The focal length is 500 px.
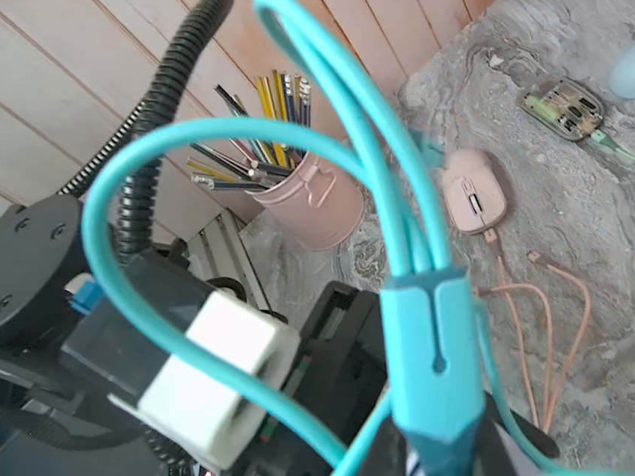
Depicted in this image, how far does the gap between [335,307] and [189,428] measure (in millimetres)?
92

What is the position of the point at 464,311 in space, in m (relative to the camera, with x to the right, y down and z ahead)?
(0.024, 0.011, 0.078)

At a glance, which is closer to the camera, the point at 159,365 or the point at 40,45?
the point at 159,365

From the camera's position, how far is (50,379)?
9.42 inches

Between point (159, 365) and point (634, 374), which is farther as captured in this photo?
point (634, 374)

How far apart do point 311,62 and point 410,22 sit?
2.225 feet

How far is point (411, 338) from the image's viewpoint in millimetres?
79

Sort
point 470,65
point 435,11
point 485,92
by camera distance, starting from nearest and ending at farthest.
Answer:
point 485,92 < point 470,65 < point 435,11

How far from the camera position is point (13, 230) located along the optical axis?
0.250 meters

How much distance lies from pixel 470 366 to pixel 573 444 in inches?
13.79

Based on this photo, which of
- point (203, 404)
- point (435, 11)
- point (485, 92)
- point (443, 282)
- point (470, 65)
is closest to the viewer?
point (443, 282)

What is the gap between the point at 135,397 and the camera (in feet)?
0.459

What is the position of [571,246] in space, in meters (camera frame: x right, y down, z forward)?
(0.234, 0.009, 0.429)

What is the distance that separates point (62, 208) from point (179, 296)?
0.114 meters

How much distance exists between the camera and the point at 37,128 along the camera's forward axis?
2.107 ft

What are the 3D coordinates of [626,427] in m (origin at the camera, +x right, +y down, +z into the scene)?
(0.224, 0.130, 0.342)

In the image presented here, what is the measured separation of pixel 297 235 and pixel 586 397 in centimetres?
34.7

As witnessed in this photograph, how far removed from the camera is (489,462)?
8.0cm

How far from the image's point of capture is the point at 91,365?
0.477 ft

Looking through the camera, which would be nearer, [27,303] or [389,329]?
[389,329]

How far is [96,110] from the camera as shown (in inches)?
25.52

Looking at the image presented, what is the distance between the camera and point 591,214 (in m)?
0.430

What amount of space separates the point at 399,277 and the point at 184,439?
0.255ft
